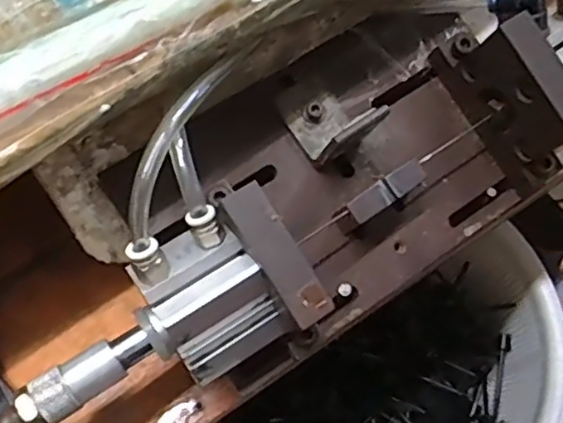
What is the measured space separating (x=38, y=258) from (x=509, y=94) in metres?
0.289

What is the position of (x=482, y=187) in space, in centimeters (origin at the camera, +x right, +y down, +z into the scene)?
(12.6, -1.4, 39.2)

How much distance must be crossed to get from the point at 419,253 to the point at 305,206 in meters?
0.074

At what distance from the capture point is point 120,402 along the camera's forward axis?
13.72 inches

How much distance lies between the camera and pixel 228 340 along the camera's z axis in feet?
0.992

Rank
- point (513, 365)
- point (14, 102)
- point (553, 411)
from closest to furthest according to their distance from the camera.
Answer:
point (14, 102), point (553, 411), point (513, 365)

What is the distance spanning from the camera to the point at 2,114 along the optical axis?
10.31 inches

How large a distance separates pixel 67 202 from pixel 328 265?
15.4 centimetres

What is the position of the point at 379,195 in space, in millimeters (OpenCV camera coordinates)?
(53, -8, 342)

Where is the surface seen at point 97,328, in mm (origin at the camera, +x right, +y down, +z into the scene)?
(-109, 70, 368)

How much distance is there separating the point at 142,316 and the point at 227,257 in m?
0.050

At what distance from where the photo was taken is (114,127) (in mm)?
366

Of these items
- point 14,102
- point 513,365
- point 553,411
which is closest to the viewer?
point 14,102

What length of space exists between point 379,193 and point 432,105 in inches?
3.40

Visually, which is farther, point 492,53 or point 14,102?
point 492,53

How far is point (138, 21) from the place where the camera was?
10.87 inches

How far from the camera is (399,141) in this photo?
0.387 metres

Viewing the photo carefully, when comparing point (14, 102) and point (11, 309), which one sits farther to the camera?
point (11, 309)

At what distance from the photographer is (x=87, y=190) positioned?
36.0cm

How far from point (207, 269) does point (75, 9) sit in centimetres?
13.6

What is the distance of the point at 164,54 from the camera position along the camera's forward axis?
11.18 inches

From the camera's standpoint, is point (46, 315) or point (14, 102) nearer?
point (14, 102)

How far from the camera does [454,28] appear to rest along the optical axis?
408 mm
